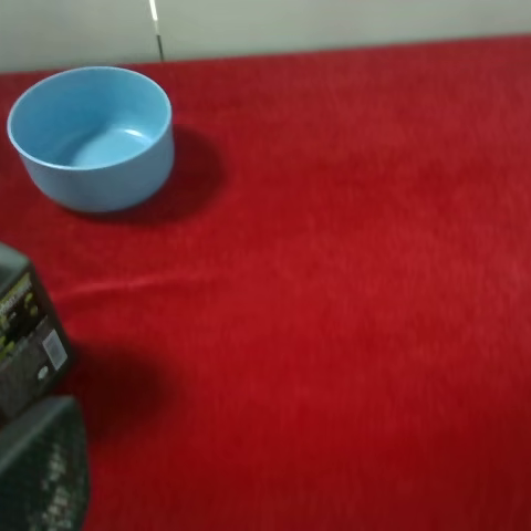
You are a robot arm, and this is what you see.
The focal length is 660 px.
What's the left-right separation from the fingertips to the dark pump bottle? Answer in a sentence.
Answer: To be in line with the dark pump bottle, the fingertips should slide 16 cm to the left.
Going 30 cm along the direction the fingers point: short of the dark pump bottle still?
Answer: nope
